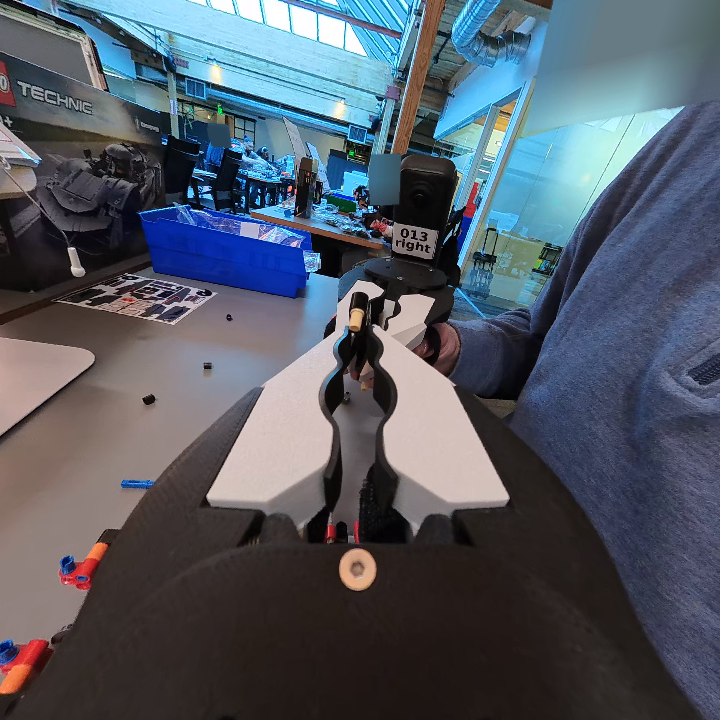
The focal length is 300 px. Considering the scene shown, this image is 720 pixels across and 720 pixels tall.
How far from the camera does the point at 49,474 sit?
21.4 centimetres

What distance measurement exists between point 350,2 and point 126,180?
6.476 metres

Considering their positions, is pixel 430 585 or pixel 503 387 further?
pixel 503 387

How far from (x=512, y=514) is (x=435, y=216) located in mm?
235

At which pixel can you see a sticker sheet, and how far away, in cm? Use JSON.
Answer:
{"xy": [136, 298], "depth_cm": 46.5}

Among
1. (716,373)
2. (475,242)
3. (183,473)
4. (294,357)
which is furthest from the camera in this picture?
(475,242)

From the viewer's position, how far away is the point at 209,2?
15.727 feet

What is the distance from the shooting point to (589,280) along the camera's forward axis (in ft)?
0.854

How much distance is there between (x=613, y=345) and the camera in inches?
8.60

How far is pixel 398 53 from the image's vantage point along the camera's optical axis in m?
4.737

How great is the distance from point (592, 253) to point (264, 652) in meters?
0.371

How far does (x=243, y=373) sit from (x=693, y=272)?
397mm

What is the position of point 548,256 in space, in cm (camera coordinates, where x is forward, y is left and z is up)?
(400.4, -250.3, 136.9)

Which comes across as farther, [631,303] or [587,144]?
[587,144]

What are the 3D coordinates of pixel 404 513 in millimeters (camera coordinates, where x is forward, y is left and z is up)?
(72, -11, -37)

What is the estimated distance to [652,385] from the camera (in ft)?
0.600

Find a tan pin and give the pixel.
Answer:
(356, 321)

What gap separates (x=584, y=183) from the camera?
9.348 ft

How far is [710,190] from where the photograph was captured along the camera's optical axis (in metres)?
0.194
